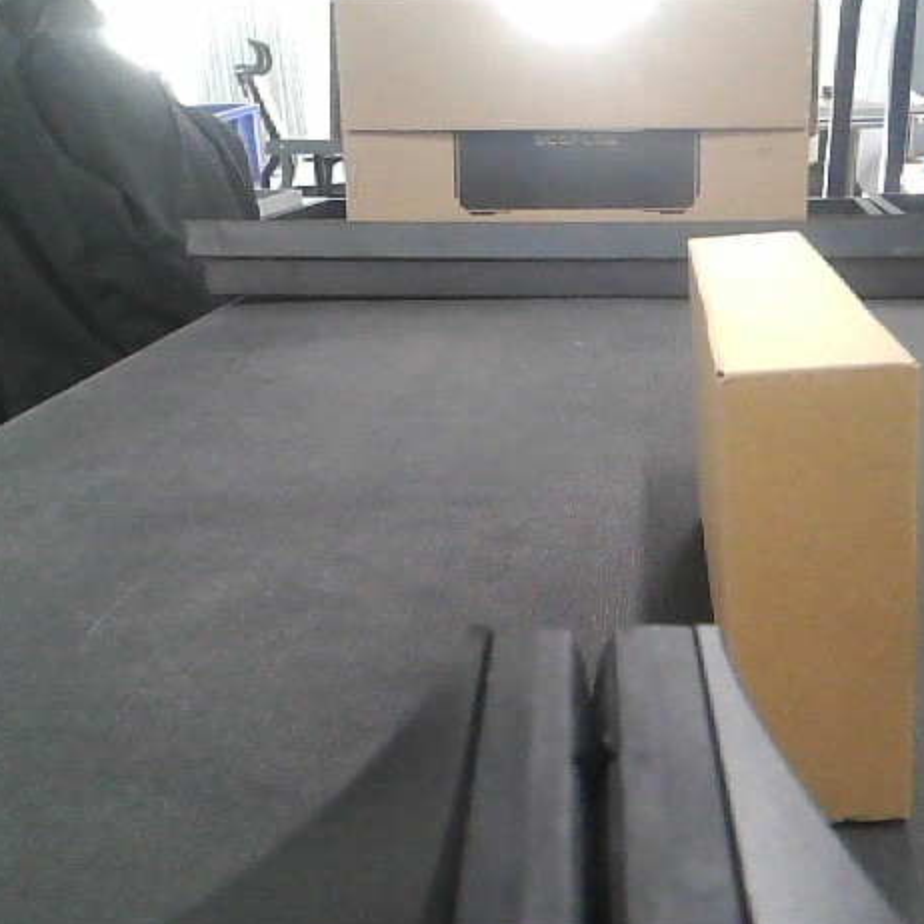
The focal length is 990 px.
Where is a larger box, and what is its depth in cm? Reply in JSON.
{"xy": [579, 105], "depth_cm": 98.5}
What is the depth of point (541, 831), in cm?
7.9
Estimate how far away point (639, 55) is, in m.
0.967
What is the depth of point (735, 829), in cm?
8.0
